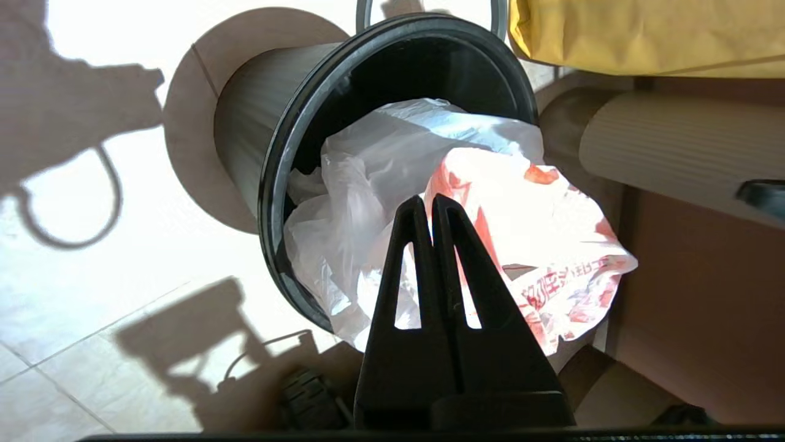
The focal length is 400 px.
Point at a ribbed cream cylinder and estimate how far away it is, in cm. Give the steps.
Pixel: (679, 146)
Opposite edges: (680, 199), (692, 98)
Size in the image = sqrt((692 - 680)^2 + (199 - 98)^2) = 102 px
True size ≈ 13.8 cm
Distance = focal length * true size / size in the image = 400 * 13.8 / 102 = 54.1 cm
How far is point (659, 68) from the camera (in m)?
0.47
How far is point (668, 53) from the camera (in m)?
0.45
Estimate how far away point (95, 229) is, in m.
0.46
